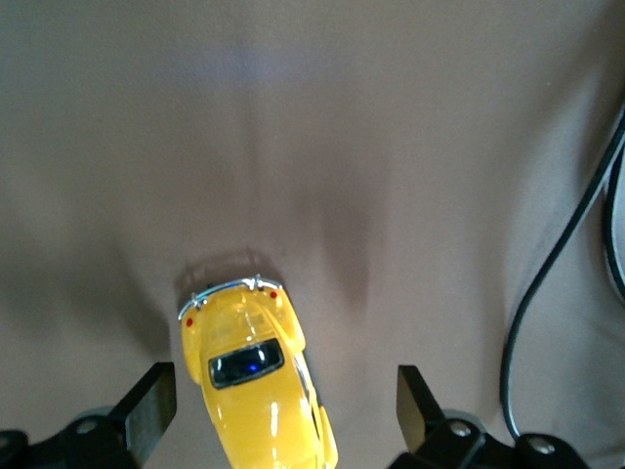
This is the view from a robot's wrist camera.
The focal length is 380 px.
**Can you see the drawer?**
No.

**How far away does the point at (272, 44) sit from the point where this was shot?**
0.130 meters.

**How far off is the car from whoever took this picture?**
0.131 meters.

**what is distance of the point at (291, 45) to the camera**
0.132 meters.

